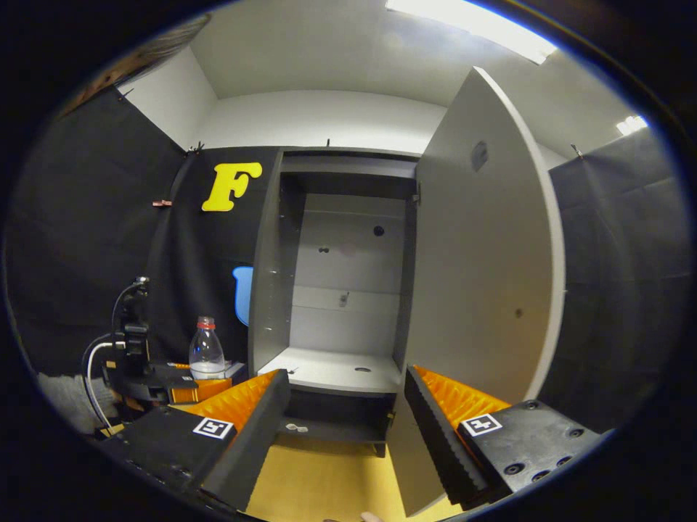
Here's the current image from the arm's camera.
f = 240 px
Is the camera closer to the door located at 482,267 than to the open cabinet located at 337,289? Write 1 for yes and 0 for no. 1
distance from camera to the spot at 237,219? Measure in mm. about 958 mm
From this vantage point, how far off is the spot at 200,148? Measure in mm. about 1005 mm
Can you see whether the spot at 371,91 or the spot at 221,143 is farther from the camera? the spot at 371,91
How far away does the spot at 467,212 sit from the point where this was shot? Measure in mm. about 291 mm
I'd like the distance from the camera to the spot at 422,319. Measure in mm. about 408 mm
What distance separates the door located at 482,267 from the open cabinet located at 337,289? Measure in mm. about 526 mm
Work out how far the spot at 250,191 is from the camera's viewpoint. Measure in mm. about 987 mm
